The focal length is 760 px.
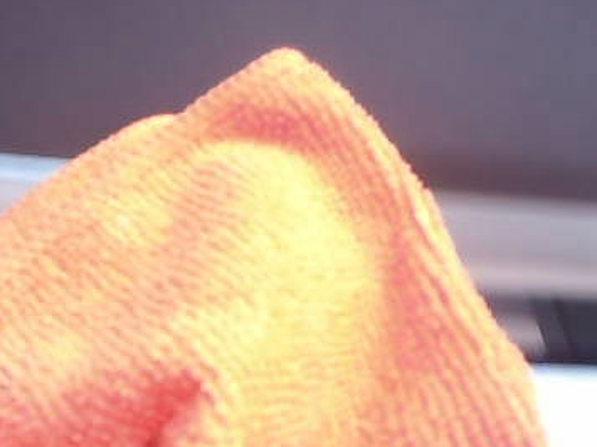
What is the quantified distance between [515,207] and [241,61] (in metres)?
0.205

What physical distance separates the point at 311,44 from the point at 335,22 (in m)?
0.018

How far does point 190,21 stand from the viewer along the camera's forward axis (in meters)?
0.406

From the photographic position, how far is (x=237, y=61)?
43.0 cm

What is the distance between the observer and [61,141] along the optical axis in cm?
46.8

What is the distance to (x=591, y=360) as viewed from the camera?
0.503 m

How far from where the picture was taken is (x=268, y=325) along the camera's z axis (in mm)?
108

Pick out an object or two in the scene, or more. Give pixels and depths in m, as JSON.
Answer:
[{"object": "cloth", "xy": [221, 390], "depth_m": 0.101}]

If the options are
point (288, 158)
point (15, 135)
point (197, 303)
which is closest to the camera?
point (197, 303)

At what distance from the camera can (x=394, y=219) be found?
0.122m

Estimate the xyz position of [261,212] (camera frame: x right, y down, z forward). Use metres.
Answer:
(-0.006, -0.002, 0.117)

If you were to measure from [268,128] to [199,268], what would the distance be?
3.3cm

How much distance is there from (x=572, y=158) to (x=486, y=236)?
74 millimetres

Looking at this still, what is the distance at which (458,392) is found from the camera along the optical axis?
109 mm

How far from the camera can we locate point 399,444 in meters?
0.109

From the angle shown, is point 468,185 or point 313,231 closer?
point 313,231

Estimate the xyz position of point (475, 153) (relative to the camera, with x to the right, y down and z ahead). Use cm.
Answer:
(11.5, -4.5, 50.9)

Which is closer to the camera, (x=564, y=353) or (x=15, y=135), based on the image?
(x=15, y=135)
